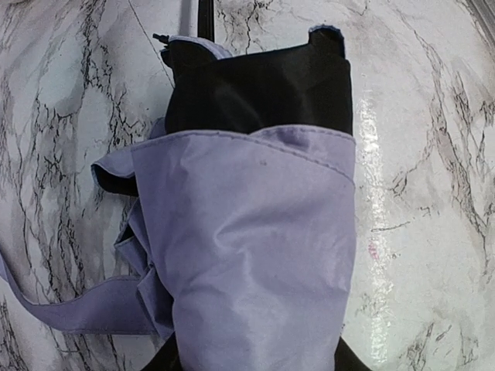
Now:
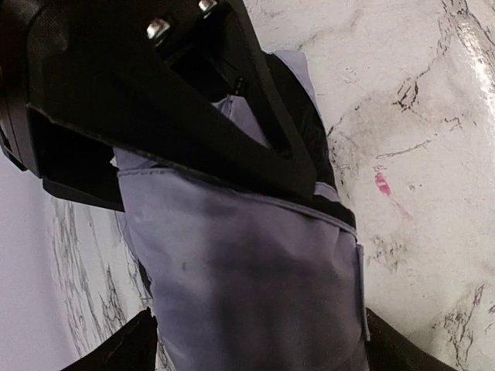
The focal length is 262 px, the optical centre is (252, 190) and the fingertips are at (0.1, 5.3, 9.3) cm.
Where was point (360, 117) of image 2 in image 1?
[362, 194]
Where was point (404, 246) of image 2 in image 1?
[384, 300]
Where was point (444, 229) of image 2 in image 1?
[411, 287]
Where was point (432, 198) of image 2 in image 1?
[406, 264]
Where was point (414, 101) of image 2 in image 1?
[403, 190]
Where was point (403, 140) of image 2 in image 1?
[391, 219]
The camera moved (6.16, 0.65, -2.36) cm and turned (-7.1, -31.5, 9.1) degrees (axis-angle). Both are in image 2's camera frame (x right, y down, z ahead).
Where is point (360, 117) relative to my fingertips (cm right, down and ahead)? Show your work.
In image 1: (362, 194)
Lens distortion: noticeable, but triangulation still works here
Corrected for the turn = (362, 194) rotated by (7.1, 31.5, -9.1) degrees = (615, 109)
Shift in x = 615 - 360 = 255 px
Pixels from centre = 615 - 252 = 363 px
Depth = (focal length * move right - pixels from centre * move ahead) / shift = (262 * 6.16 - 363 * (-2.36)) / 255 = (1613.92 - (-856.68)) / 255 = 2470.6 / 255 = 9.7 cm
Right of the camera: about 4.4 cm
Down from the camera: about -3.0 cm
Offset = (right, down, depth) - fingertips = (4.4, -3.0, 9.7) - (0.1, 5.3, 9.3) = (4.3, -8.3, 0.4) cm
Would the fingertips close on that exact spot? no
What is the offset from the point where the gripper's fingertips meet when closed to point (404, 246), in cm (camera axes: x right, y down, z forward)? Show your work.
In image 1: (384, 300)
Lens distortion: too large to triangulate
Depth by eye: about 8.6 cm
Right of the camera: about 5.7 cm
Down from the camera: about 2.1 cm
Offset = (right, down, depth) - fingertips = (5.7, 2.1, 8.6) - (0.1, 5.3, 9.3) = (5.6, -3.2, -0.7) cm
Would the fingertips close on that exact spot? no
